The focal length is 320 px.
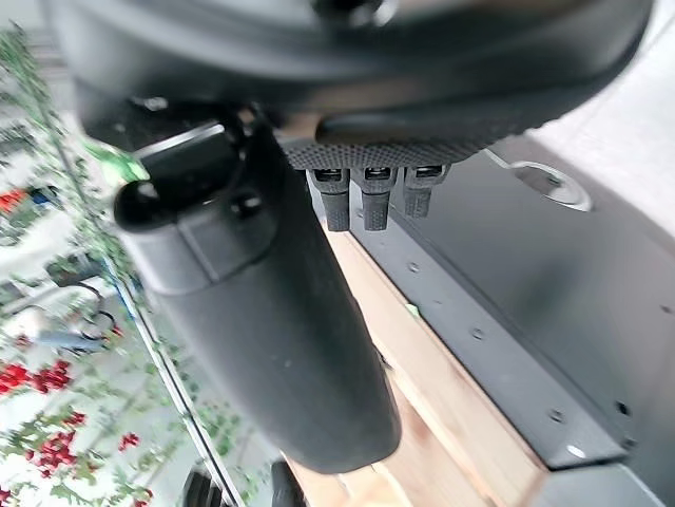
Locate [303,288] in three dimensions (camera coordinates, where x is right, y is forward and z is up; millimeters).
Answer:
(-7, 68, -6)

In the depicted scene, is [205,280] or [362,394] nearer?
[205,280]

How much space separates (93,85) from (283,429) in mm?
84

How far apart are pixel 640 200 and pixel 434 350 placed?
0.41m

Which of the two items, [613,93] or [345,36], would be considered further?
[613,93]

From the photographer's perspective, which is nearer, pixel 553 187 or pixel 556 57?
pixel 556 57

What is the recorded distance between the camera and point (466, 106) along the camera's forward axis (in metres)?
0.05

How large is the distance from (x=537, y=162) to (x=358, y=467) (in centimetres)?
62.8

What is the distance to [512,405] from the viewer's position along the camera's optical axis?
31.8 centimetres

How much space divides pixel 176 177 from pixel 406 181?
0.11 meters

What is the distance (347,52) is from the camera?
4.5 cm

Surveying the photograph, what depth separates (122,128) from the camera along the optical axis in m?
0.05

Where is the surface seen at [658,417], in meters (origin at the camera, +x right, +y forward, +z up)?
(0.332, 0.316, -0.161)

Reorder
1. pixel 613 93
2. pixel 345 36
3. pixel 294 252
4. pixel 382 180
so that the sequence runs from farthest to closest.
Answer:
1. pixel 613 93
2. pixel 382 180
3. pixel 294 252
4. pixel 345 36

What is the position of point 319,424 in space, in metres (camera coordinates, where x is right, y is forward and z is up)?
(-0.004, 0.086, -0.044)

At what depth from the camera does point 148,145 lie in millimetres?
55

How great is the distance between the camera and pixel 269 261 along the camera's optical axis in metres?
0.06

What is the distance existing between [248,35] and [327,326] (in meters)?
0.06

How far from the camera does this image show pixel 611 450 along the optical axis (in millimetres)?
286

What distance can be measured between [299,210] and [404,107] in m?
0.03

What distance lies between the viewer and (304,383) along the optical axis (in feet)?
0.25

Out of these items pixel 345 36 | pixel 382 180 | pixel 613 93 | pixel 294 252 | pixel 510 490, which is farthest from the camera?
pixel 613 93

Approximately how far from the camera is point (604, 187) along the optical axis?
19.93 inches
